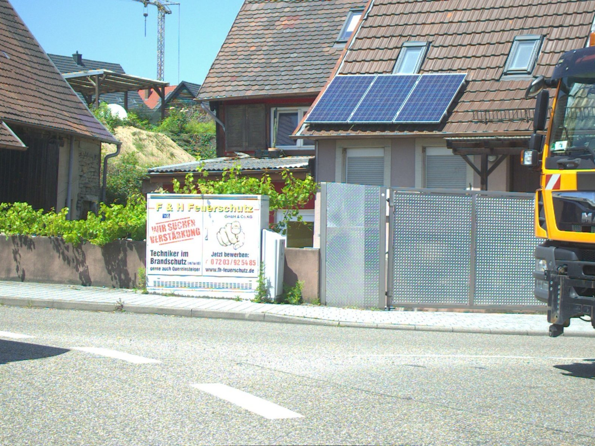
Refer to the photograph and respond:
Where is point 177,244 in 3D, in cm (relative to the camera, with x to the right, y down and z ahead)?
(-181, 32, 1937)

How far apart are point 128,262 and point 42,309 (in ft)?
8.96

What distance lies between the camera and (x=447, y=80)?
2550 centimetres

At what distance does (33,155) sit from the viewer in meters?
28.9

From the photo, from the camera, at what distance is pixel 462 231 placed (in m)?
19.7

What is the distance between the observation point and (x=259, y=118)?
101 ft

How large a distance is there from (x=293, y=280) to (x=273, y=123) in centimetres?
1150

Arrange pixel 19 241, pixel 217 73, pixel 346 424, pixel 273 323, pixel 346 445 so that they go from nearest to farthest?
pixel 346 445
pixel 346 424
pixel 273 323
pixel 19 241
pixel 217 73

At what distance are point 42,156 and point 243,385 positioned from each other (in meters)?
20.2

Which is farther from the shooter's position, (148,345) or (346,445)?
(148,345)

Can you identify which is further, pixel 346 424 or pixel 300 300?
pixel 300 300

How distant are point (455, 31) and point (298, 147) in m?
5.52

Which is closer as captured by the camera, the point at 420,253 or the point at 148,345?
the point at 148,345

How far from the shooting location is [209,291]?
19.2 m

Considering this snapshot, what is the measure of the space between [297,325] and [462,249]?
12.4 feet

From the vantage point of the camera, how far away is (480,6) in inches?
1051

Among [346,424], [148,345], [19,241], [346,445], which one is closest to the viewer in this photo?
[346,445]

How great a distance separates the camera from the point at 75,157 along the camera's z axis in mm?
31907

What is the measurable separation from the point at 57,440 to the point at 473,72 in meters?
18.9

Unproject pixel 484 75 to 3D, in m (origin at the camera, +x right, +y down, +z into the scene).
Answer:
(3.73, -2.93, 25.40)

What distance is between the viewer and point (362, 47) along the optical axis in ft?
89.3

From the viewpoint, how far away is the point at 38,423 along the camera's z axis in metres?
8.50

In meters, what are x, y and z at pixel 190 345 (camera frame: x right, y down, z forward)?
(-1.12, 1.27, 13.37)
